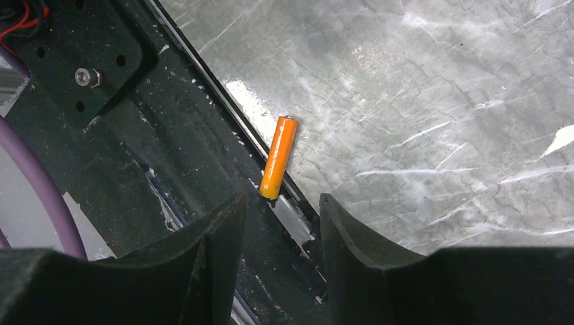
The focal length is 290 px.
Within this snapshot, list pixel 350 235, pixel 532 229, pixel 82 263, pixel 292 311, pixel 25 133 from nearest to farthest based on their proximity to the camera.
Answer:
pixel 82 263 < pixel 350 235 < pixel 532 229 < pixel 292 311 < pixel 25 133

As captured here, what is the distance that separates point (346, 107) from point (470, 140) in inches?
2.35

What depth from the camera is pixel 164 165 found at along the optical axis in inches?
6.85

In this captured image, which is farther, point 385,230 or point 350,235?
point 385,230

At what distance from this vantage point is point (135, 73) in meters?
0.163

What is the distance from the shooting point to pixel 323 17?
144mm

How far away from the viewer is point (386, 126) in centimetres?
14.4

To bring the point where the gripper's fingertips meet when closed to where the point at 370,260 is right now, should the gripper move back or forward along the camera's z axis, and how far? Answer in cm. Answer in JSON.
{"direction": "back", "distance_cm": 8.5}

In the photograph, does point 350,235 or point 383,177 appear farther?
point 383,177

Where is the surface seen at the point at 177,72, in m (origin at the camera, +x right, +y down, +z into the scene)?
(-0.065, -0.050, 0.165)

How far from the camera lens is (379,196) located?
0.150 meters

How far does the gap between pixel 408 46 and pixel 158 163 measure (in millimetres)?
150

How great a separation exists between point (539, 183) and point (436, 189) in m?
0.044

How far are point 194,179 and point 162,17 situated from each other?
93 millimetres

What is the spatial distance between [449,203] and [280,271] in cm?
9.7

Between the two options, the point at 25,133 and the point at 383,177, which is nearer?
the point at 383,177

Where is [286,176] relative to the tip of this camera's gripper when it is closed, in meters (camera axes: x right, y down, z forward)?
(0.003, -0.010, 0.011)

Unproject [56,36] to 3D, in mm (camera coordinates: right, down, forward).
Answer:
(-138, -73, 170)

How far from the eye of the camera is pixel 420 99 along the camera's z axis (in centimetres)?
13.9

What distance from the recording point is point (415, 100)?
0.458 feet

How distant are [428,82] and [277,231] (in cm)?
10.9

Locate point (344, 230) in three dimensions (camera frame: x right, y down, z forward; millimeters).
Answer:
(16, 22, 92)

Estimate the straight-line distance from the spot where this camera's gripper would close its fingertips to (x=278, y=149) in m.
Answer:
0.025

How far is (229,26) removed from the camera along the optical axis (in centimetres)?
15.6

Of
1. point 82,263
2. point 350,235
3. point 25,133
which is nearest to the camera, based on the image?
point 82,263

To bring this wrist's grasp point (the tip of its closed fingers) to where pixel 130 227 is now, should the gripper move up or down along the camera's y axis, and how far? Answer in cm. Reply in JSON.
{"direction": "down", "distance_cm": 2.3}

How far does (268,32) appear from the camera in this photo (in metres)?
0.151
